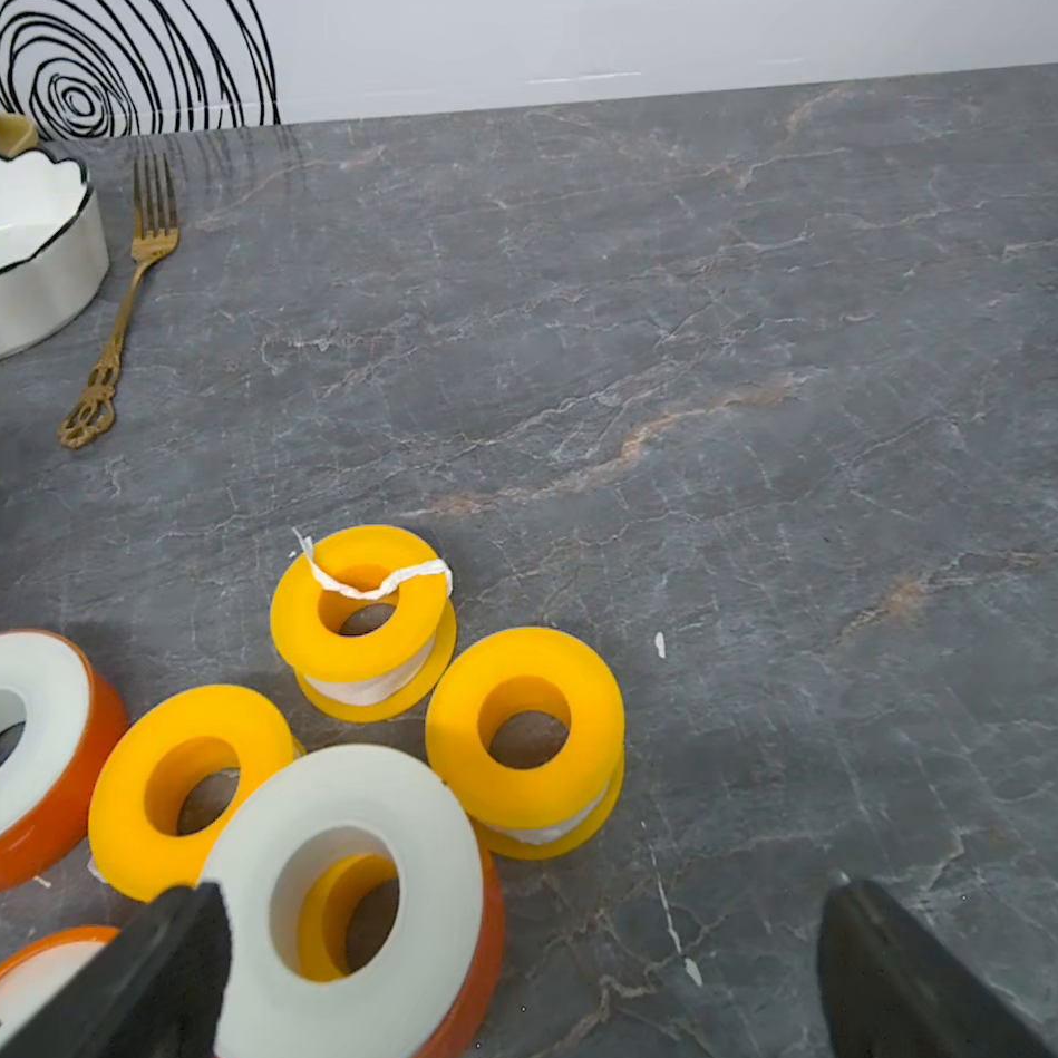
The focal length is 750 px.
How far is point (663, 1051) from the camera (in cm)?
18.5
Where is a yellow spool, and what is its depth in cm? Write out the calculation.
Position in the image: (539, 813)
Edge pixels: (427, 743), (623, 743)
Size in the image = 623 − 427 = 196 px
Physical size ≈ 5.6 cm
Depth = focal length × physical size ÷ size in the image = 750 × 5.6 ÷ 196 = 21.4 cm
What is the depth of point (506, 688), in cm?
22.8
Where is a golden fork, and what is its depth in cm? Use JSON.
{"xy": [153, 246], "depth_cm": 43.0}
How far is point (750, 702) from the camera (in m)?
0.239
